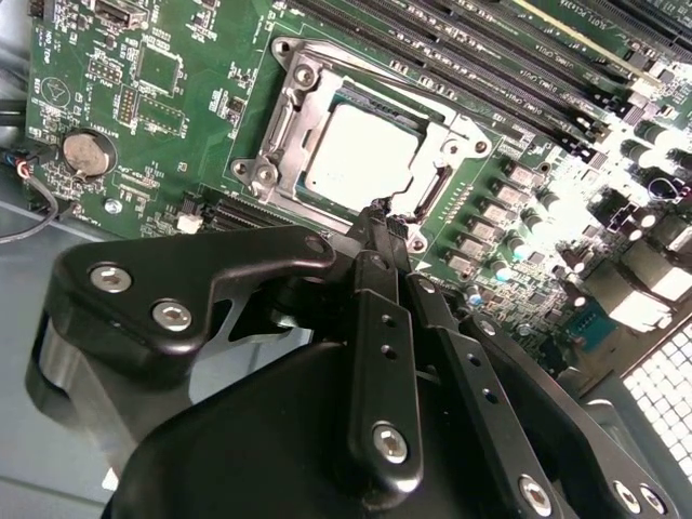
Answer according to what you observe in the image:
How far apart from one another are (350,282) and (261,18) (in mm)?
119

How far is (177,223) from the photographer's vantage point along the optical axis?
0.216 m

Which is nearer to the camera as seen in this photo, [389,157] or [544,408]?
[544,408]

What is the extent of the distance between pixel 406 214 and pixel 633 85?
102 mm

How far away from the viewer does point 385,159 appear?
0.187m

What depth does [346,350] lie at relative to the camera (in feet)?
0.283

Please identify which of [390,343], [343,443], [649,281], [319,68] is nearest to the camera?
[343,443]

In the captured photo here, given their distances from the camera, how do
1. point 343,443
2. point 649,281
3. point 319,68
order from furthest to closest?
1. point 649,281
2. point 319,68
3. point 343,443

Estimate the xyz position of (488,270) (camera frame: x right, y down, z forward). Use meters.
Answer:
(0.075, 0.007, 0.225)

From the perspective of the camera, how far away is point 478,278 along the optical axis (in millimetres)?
227

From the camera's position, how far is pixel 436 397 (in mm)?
87

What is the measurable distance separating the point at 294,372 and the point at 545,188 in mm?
168

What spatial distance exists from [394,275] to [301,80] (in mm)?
99

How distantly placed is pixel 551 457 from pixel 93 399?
9.0 centimetres

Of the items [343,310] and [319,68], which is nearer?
[343,310]

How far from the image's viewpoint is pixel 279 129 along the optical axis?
0.183 metres

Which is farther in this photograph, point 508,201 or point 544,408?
point 508,201

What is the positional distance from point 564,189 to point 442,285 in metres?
0.075

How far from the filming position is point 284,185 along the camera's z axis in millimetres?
195

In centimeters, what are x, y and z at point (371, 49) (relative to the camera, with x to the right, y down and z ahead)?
(1.1, -8.3, 16.9)

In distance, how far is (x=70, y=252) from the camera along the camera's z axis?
73 millimetres

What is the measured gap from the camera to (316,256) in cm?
10.8

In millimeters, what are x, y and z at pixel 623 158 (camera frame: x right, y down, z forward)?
(126, -45, 191)
